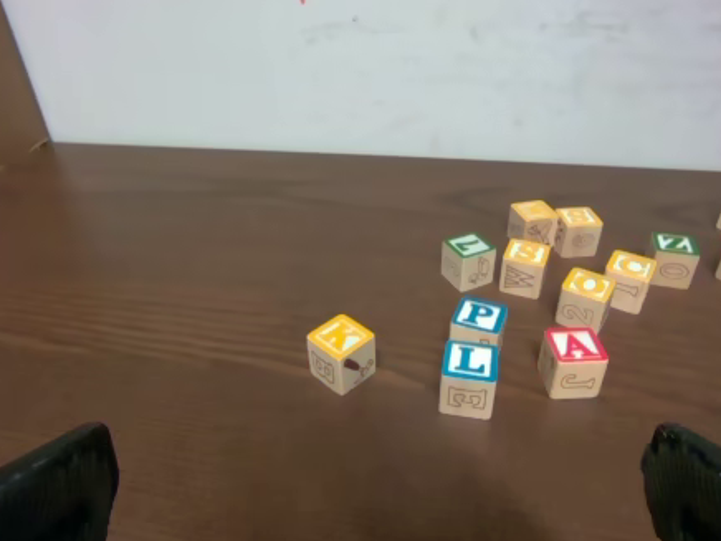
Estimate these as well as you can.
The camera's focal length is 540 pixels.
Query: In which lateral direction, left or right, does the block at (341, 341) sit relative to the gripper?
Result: Relative to the end effector, the block at (341, 341) falls on the left.
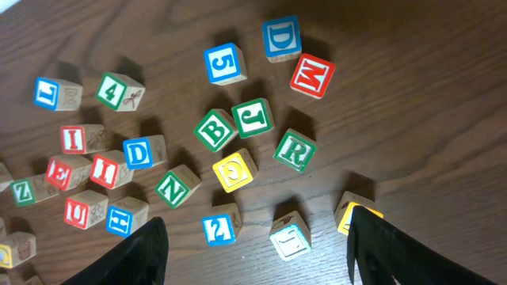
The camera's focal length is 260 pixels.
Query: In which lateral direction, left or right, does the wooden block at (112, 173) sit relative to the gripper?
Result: Relative to the end effector, the wooden block at (112, 173) falls on the left.
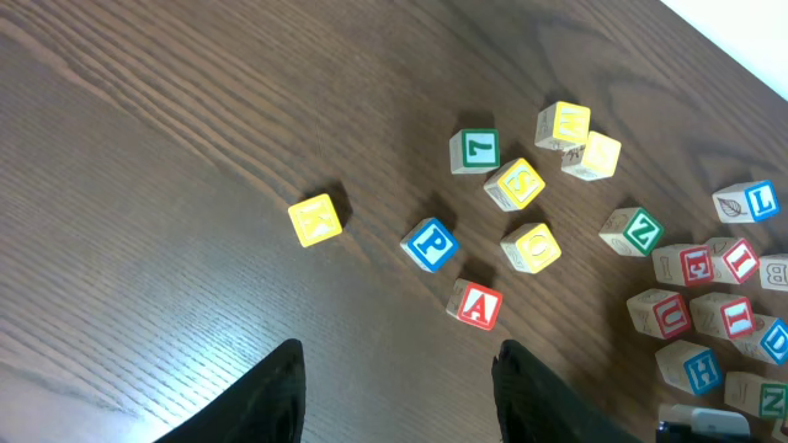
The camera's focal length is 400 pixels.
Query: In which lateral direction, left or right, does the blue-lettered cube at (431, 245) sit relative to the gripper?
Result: Relative to the end effector, the blue-lettered cube at (431, 245) falls on the right.
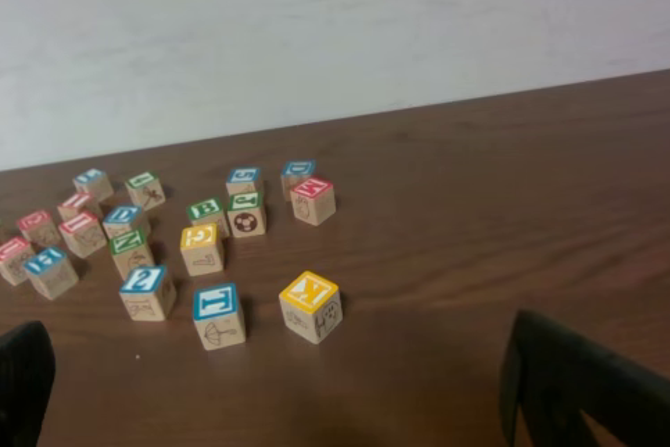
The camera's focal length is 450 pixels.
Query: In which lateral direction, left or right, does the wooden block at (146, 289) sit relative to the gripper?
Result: Relative to the end effector, the wooden block at (146, 289) falls on the left.
